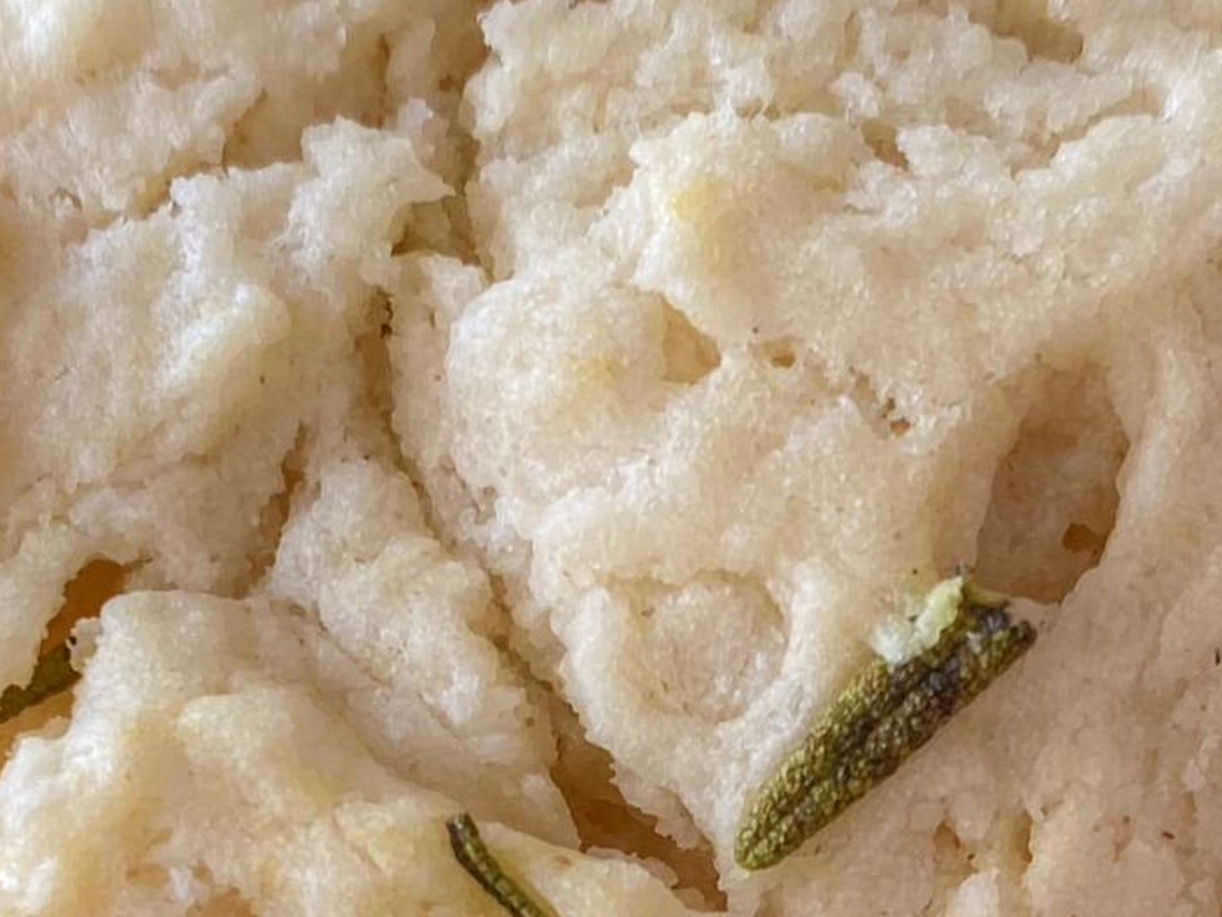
[request] How long would the rosemary leaf near (x=884, y=717) be if I held it up to a ruler?
[reply] 1.1 centimeters.
[request] To pick up the rosemary leaf near (x=884, y=717), how wide is it across?
[reply] About 0.3 centimeters, judging by the image.
[request] What is the distance between the camera and the biscuit near (x=692, y=365)?
[reply] Approximately 16.1 centimeters.
